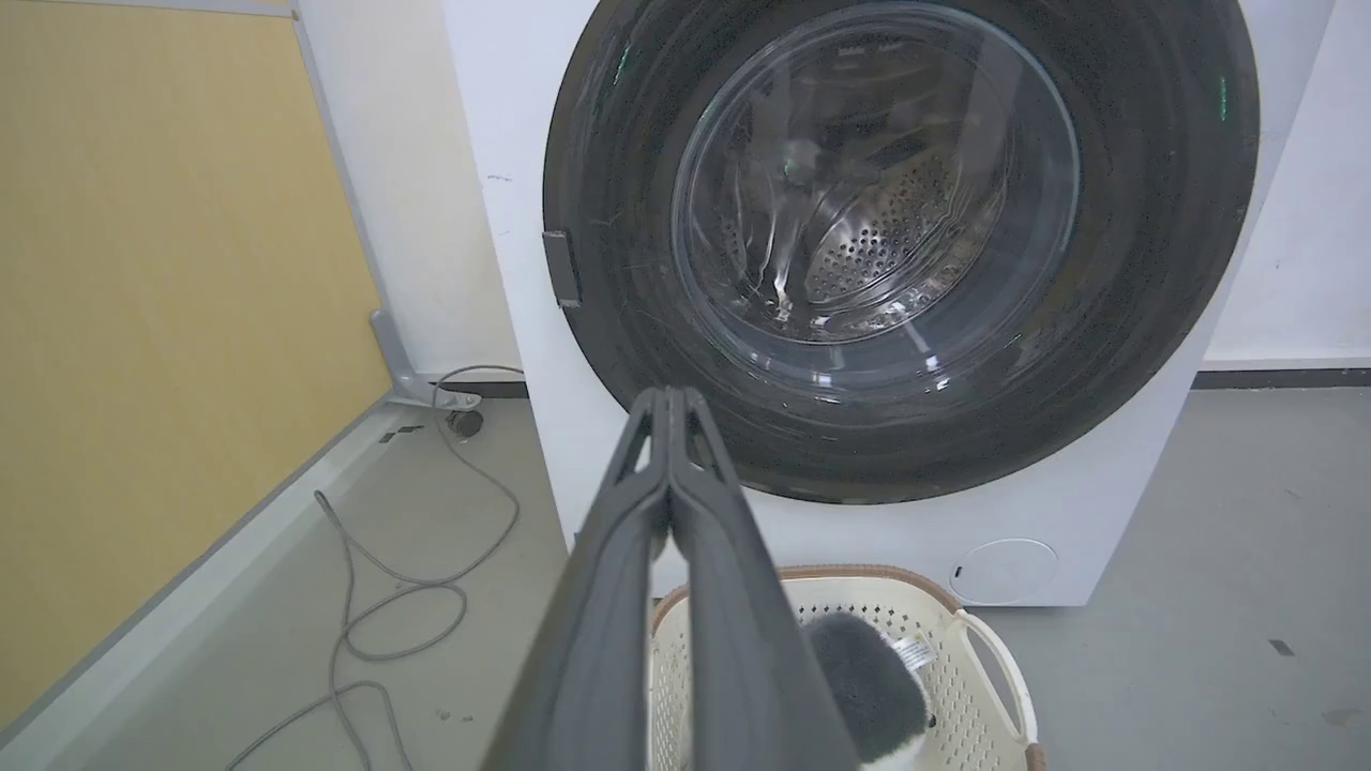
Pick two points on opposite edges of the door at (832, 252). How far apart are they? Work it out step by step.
Actual size ≈ 49.1 cm
Endpoints: (547, 252), (1231, 252)
Size in pixels = 1231 − 547 = 684 px
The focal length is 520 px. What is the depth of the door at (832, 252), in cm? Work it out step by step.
Depth = focal length × actual size ÷ size in pixels = 520 × 49.1 ÷ 684 = 37.3 cm
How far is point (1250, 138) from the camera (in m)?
0.309
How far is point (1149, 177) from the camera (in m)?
0.341
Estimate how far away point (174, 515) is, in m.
0.695
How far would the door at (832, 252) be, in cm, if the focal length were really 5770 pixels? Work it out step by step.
Depth = focal length × actual size ÷ size in pixels = 5770 × 49.1 ÷ 684 = 414.2 cm
